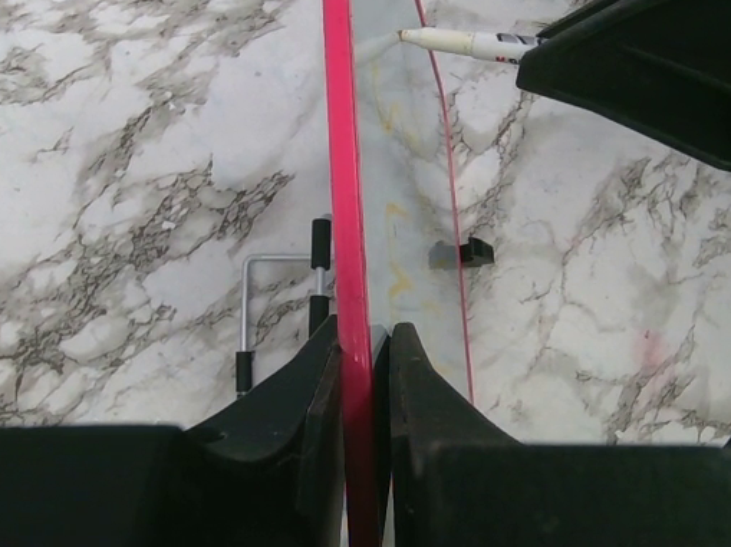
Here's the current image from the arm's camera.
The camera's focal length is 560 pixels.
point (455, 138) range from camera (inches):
17.2
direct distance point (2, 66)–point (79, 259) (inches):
5.6
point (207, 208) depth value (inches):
15.2
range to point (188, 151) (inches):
15.4
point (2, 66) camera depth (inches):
14.8
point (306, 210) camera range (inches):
15.7
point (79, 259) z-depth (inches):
14.2
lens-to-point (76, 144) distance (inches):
14.8
